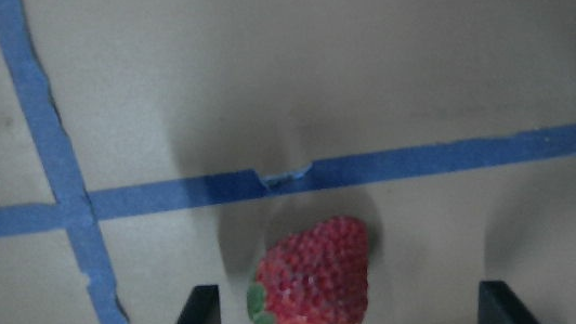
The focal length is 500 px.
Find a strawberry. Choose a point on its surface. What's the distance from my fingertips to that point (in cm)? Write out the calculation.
Where the fingertips would meet: at (347, 302), depth ≈ 16.0 cm
Strawberry: at (309, 289), depth ≈ 12.9 cm
Ahead = object depth - fingertip depth = 12.9 - 16.0 = -3.1 cm
Right of the fingertips ≈ -1.2 cm
Down from the fingertips ≈ -1.5 cm
Straight-line distance = sqrt(ahead^2 + right^2 + down^2) = sqrt((-3.1)^2 + (-1.2)^2 + (-1.5)^2) = 3.6 cm
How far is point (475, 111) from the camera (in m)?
0.140
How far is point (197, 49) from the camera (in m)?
0.131
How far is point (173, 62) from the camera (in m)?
0.132
